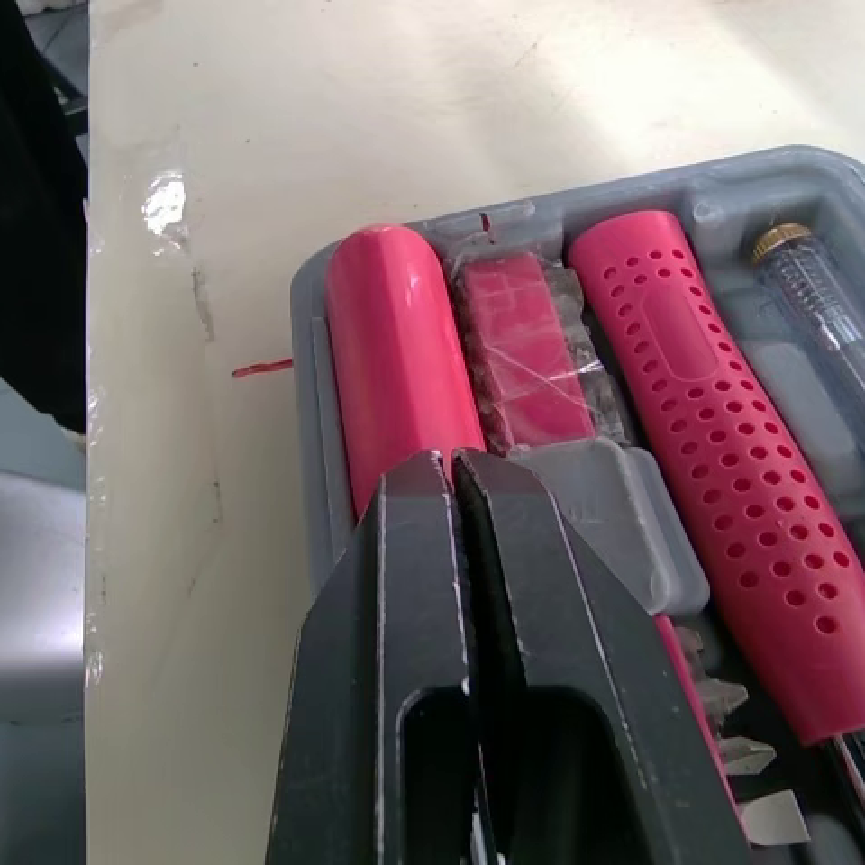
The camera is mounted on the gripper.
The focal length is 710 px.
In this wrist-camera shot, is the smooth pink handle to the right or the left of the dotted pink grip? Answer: Left
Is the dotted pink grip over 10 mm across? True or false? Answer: True
